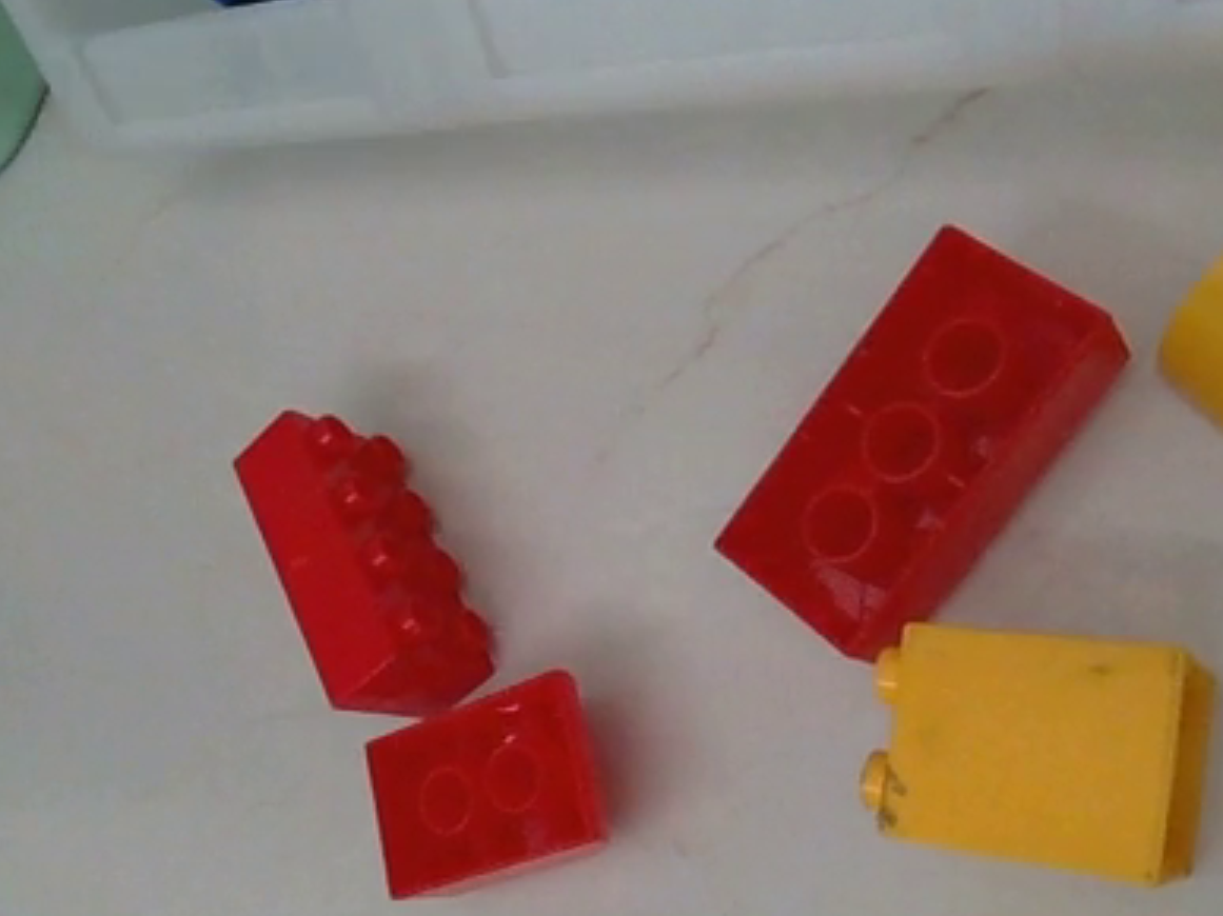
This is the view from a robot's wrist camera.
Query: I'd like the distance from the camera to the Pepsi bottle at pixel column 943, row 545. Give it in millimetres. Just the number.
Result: can't see any Pepsi bottle
Query: At which pixel can you see a large red brick, and how far away, in millimetres?
Result: column 924, row 440, 197 mm
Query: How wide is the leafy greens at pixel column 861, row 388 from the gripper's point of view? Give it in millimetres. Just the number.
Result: not in frame
Query: Find a yellow brick. Give the pixel, then the depth in millimetres.
Result: column 1038, row 750, 169 mm
